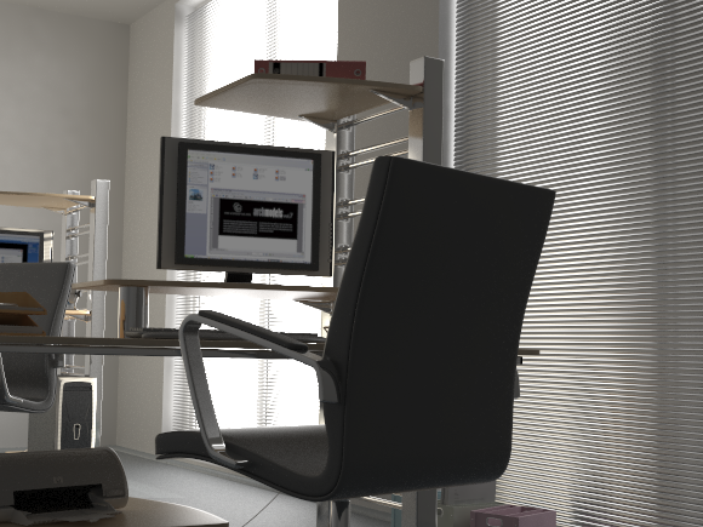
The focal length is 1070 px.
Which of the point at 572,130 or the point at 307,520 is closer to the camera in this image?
the point at 572,130

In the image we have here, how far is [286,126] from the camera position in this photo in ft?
18.8

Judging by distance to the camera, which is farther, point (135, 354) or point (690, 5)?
point (690, 5)

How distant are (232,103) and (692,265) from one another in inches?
59.9

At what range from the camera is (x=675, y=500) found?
11.2 feet

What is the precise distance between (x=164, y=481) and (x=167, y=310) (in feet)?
4.62

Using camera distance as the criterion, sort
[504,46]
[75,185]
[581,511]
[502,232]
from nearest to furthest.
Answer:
1. [502,232]
2. [581,511]
3. [504,46]
4. [75,185]

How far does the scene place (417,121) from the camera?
3.11m

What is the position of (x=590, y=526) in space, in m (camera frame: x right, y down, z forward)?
(0.82, 0.90, 3.70)

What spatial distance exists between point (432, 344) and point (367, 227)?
287 mm

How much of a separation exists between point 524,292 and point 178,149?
126 centimetres

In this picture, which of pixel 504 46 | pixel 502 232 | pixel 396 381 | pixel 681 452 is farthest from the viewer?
pixel 504 46

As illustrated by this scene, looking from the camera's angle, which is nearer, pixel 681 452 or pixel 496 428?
pixel 496 428

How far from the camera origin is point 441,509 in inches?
146

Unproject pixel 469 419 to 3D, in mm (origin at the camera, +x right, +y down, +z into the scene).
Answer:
(226, 301, 2070)

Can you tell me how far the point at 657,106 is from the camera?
11.7 feet

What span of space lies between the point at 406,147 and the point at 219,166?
5.62 ft

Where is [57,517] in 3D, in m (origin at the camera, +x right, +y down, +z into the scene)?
(-0.71, 0.61, 2.54)

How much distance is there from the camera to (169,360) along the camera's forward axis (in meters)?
6.75

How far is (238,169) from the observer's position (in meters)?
3.08

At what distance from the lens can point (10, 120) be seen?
7092 mm

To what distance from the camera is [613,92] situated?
12.3 feet

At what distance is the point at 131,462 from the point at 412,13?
3.40 m
